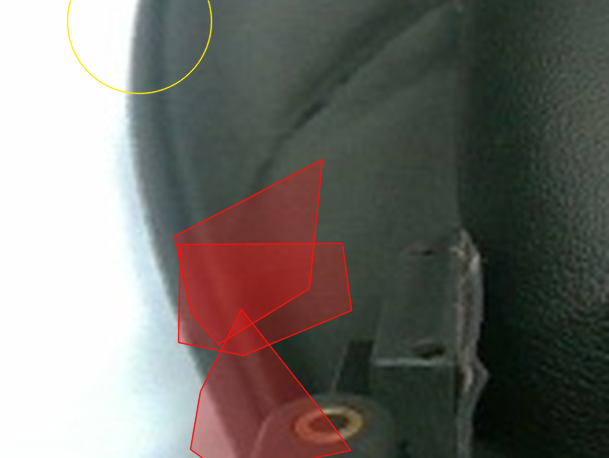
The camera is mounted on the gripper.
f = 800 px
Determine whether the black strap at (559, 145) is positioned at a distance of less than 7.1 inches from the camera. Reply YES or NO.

YES.

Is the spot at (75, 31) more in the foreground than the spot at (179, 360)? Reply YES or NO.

NO.

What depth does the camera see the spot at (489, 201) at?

3.6 inches.

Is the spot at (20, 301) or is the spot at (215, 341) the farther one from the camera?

The spot at (20, 301).

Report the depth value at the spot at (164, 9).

5.2 inches.

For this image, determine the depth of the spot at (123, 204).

6.4 inches.

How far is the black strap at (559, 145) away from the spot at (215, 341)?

2.1 inches.

